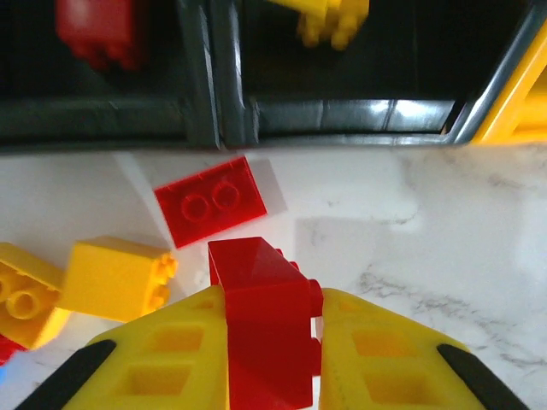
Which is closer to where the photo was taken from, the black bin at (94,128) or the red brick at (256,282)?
The red brick
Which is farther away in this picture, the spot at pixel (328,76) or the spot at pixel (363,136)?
The spot at pixel (328,76)
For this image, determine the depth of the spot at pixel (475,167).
19.5 centimeters
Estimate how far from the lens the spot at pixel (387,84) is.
18.9 centimeters
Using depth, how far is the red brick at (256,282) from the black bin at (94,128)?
11.8 centimeters
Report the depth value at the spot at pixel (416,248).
19.3 centimeters
